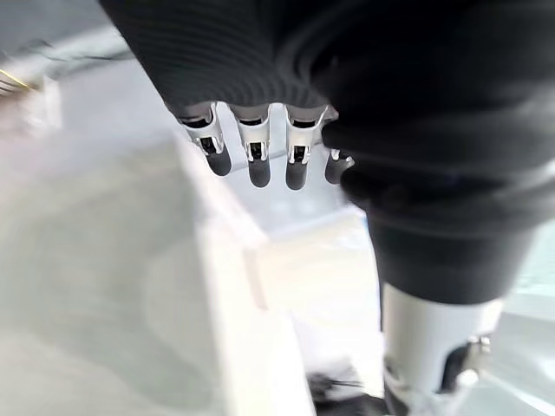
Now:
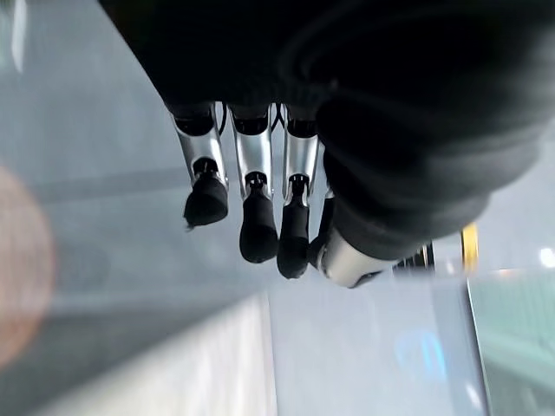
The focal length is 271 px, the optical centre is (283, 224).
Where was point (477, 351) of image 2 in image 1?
hidden
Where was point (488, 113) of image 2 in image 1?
on the gripper
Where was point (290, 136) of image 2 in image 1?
on the gripper
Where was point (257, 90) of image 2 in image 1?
on the gripper
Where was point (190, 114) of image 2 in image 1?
on the gripper
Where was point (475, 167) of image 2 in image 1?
on the gripper
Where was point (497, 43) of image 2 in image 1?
on the gripper
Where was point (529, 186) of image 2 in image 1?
hidden
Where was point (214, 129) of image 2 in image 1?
on the gripper
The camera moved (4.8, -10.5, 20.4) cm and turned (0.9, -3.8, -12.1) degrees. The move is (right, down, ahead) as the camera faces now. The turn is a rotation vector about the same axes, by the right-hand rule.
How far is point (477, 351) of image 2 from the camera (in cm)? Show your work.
Same point in image 1: hidden, so can't triangulate
Depth by eye ≈ 40.9 cm
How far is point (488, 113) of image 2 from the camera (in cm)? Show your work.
Same point in image 1: it moves with the camera, so can't triangulate
Depth by eye ≈ 4.3 cm
